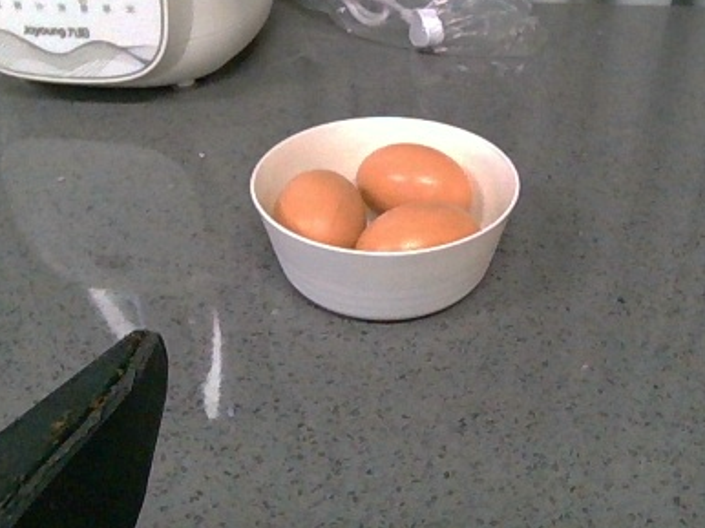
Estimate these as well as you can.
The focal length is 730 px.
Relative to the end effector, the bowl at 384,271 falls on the left.
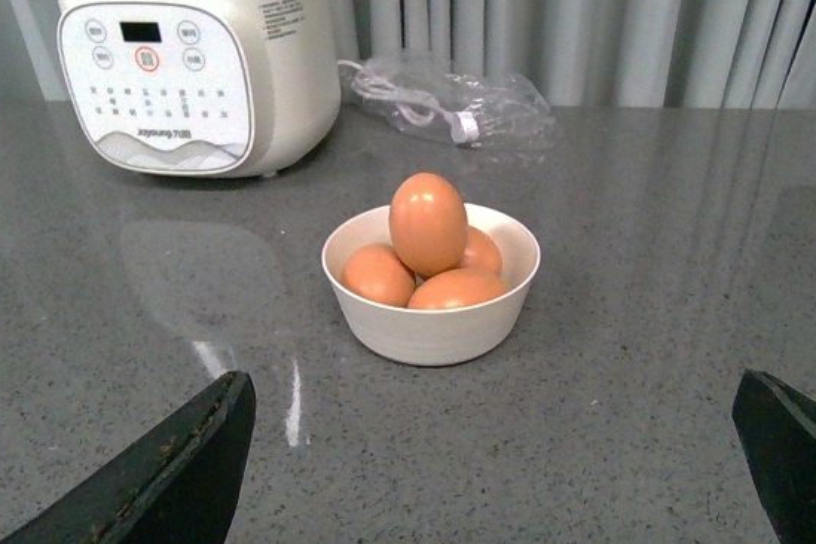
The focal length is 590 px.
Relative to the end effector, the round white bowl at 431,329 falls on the left.
